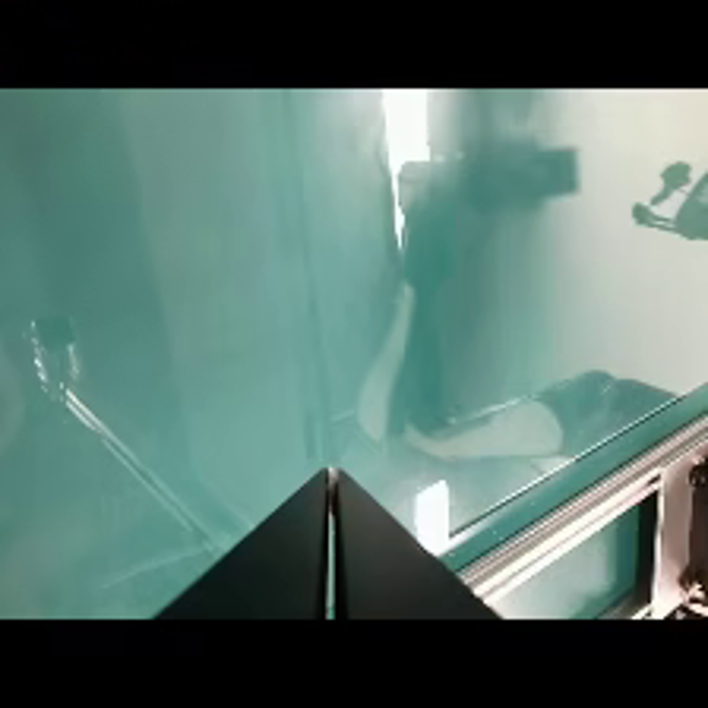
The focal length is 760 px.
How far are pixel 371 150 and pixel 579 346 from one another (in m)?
0.20

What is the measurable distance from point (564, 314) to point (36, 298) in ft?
0.98

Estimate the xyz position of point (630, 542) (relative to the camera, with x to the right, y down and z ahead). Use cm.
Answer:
(22.6, 13.3, 57.1)

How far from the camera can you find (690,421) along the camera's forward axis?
1.889ft

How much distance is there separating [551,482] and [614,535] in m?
0.10

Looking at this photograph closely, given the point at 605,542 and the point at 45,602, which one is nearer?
the point at 45,602

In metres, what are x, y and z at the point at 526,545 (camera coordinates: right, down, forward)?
(0.123, 0.112, 0.477)

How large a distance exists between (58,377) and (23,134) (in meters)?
0.09

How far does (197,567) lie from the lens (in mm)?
344

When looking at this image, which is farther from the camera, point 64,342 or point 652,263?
point 652,263

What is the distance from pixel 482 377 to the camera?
0.42 metres

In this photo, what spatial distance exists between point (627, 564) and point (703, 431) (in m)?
0.12

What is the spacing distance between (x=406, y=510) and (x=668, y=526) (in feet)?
0.90

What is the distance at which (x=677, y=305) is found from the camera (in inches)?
20.25

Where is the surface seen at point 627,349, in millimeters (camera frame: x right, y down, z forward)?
(194, -11, 495)

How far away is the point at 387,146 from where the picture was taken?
1.115 ft

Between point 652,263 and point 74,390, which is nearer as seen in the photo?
point 74,390

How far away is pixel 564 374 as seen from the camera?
0.46 metres

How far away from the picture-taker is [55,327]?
27.6 centimetres

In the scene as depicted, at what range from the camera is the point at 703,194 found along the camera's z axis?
1.614ft

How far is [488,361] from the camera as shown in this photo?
419 millimetres
